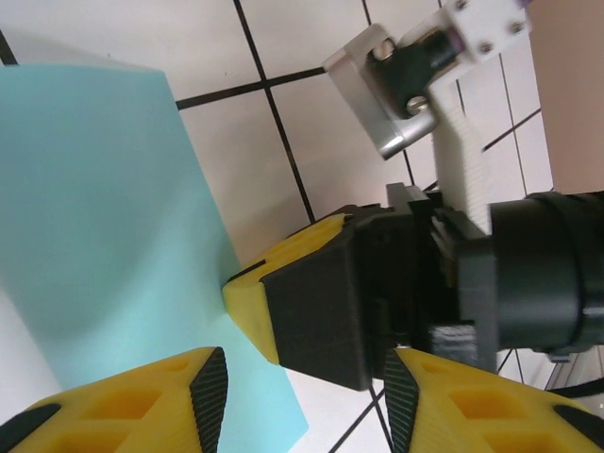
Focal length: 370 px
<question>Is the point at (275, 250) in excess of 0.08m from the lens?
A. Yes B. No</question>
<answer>A</answer>
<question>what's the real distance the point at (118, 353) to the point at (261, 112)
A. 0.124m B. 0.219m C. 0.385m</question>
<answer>A</answer>
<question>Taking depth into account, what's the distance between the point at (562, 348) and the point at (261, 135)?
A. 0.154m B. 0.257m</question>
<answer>A</answer>
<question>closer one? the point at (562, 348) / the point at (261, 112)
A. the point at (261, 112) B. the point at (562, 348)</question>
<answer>B</answer>
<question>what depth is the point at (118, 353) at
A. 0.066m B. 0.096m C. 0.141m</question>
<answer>C</answer>
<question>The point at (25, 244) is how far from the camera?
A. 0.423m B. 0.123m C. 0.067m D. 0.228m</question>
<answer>B</answer>
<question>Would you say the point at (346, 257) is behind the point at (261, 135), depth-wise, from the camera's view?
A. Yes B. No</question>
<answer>B</answer>
